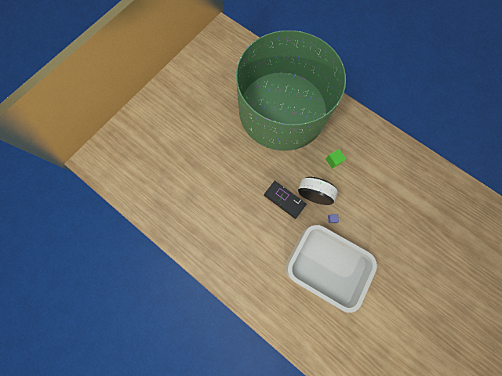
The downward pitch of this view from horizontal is 76°.
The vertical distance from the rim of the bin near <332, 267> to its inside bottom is 36 mm.
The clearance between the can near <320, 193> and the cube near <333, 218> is 23 mm.
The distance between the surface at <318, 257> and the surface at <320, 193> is 153 mm.
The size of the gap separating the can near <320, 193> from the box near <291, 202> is 8 mm.
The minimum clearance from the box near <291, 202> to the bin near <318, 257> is 33 mm.
